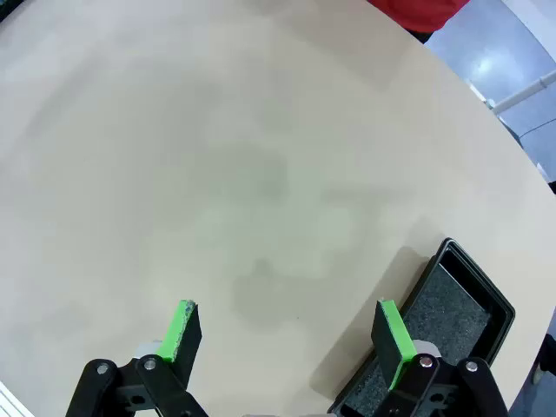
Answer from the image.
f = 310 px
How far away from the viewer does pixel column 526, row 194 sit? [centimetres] 31.8 cm
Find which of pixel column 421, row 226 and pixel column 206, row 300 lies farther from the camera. pixel column 421, row 226
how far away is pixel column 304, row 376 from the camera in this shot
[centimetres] 24.2 cm
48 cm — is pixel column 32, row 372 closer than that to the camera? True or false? true
